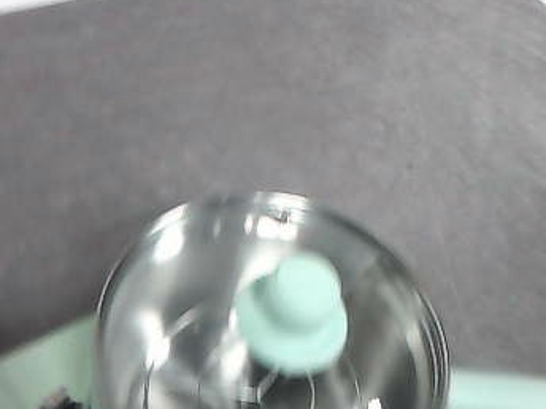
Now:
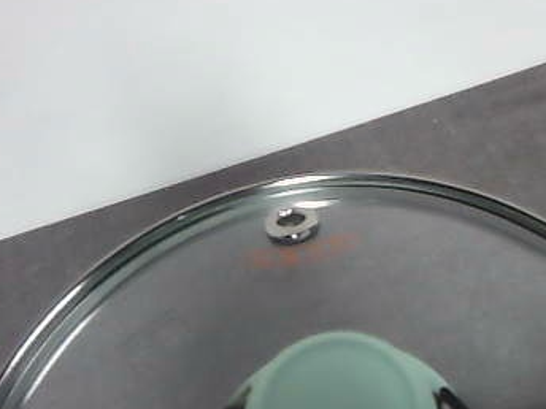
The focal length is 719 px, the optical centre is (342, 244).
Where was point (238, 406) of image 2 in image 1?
on the gripper
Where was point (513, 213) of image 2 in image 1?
moved
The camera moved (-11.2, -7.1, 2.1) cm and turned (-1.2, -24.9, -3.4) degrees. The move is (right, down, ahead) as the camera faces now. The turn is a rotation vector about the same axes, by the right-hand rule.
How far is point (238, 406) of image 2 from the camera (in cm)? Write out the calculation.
Match in image 1: it moves with the camera, so can't triangulate
Depth ≈ 11.3 cm
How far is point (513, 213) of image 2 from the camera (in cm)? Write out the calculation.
Match in image 1: it moved, so can't triangulate
Depth ≈ 17.8 cm
